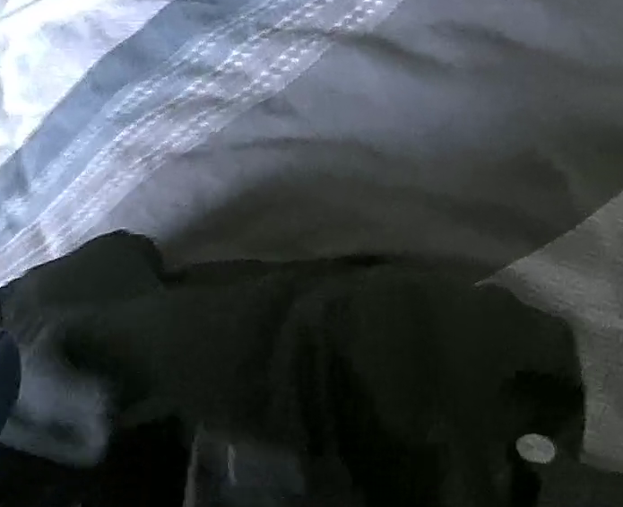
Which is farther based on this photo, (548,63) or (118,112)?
(118,112)

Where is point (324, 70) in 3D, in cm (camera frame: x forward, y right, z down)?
(30.3, 0.9, -10.3)

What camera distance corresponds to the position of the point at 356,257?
0.290 m

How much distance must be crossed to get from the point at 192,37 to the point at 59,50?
0.137 m

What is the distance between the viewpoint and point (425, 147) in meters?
0.277

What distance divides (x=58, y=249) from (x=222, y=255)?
0.143 metres

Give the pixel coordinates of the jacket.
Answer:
(389,389)

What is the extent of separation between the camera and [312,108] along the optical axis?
12.01 inches

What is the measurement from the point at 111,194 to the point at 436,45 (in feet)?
0.757

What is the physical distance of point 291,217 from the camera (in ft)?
1.003

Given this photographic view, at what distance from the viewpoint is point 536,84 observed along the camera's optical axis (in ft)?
0.839

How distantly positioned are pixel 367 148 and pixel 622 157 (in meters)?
0.136

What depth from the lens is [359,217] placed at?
29.1cm

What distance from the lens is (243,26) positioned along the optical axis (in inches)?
12.80

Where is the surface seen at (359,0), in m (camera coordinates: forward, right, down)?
(0.294, 0.032, -0.144)

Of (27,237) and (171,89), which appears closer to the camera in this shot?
(171,89)

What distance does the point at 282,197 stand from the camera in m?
0.308

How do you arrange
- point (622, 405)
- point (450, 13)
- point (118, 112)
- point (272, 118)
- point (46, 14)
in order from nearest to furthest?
point (622, 405) < point (450, 13) < point (272, 118) < point (118, 112) < point (46, 14)
